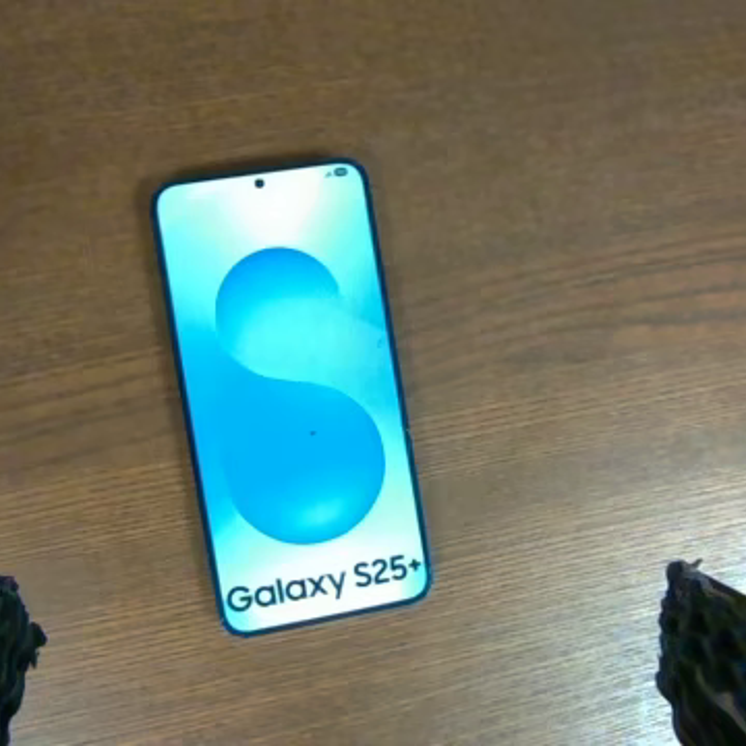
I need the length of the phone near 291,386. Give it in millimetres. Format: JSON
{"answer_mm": 157}
